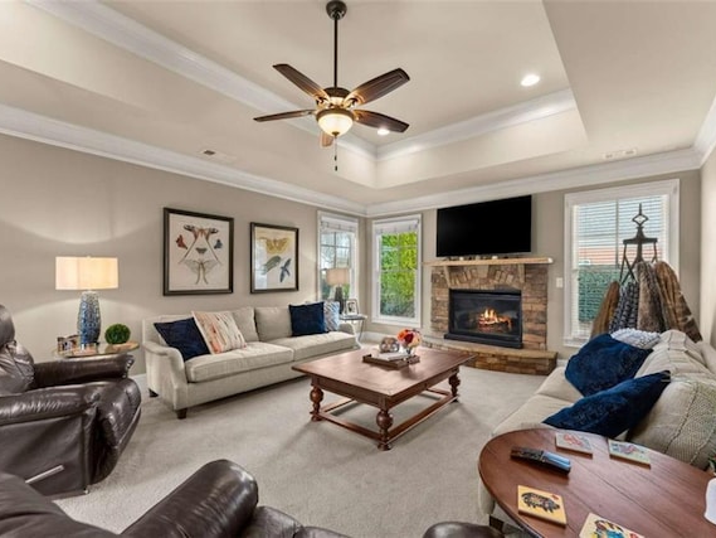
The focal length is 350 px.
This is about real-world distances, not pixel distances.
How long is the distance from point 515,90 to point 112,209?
14.1 ft

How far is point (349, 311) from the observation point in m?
6.17

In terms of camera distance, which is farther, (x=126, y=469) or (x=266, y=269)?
(x=266, y=269)

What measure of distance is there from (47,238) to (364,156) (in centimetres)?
380

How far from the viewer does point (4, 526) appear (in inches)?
22.0

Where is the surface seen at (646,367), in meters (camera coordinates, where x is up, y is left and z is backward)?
(-0.61, -1.77, -2.25)

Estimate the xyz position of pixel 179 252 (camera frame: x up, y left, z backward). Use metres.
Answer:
(0.19, 2.10, -4.08)

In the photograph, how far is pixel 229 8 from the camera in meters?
2.49

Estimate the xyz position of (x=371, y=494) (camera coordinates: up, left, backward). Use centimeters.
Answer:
(-133, -8, -210)

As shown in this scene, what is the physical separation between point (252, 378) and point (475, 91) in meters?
3.72

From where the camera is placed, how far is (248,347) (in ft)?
12.9

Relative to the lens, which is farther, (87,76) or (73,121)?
(73,121)

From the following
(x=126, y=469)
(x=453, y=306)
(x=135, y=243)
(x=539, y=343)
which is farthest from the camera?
(x=453, y=306)

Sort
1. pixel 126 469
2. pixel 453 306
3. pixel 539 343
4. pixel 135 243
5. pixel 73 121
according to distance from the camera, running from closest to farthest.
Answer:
pixel 126 469 → pixel 73 121 → pixel 135 243 → pixel 539 343 → pixel 453 306

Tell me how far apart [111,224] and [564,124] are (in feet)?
15.9

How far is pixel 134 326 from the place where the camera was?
3.72 meters

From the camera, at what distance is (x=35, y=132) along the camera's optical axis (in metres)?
3.05

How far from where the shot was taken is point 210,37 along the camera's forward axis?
2.78m

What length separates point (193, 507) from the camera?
3.10ft

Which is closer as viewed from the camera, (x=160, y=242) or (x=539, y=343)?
(x=160, y=242)

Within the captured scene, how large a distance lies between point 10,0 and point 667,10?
3843 mm

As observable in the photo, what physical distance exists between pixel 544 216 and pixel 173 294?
4.90 metres

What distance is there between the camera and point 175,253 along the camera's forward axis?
13.3 ft
